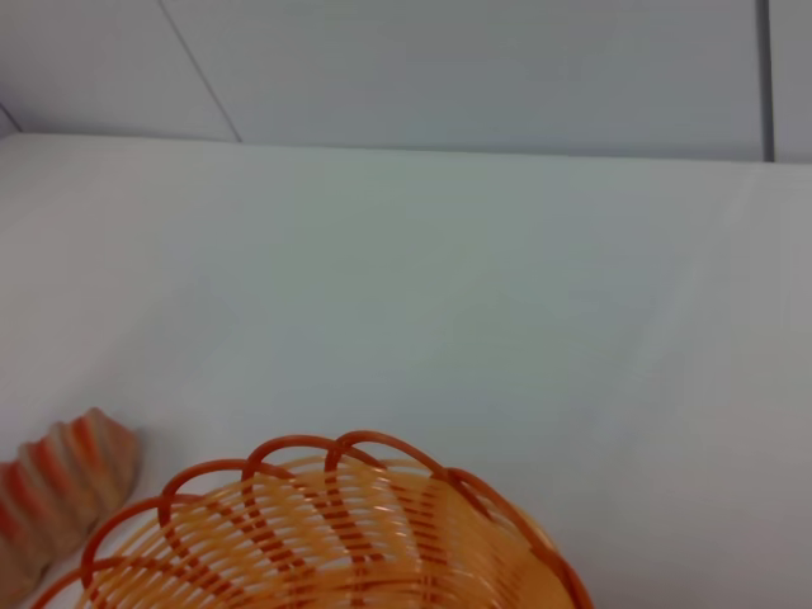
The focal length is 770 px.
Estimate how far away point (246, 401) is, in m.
0.426
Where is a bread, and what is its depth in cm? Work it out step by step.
Location: (58, 490)
Edge pixels: (13, 461), (85, 541)
Span in pixels = sqrt((85 - 13)^2 + (541 - 461)^2) = 108 px
Actual span ≈ 5.4 cm
Depth = focal length * actual span / span in pixels = 770 * 5.4 / 108 = 38.5 cm
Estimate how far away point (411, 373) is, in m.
0.394
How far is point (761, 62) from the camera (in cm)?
37.2
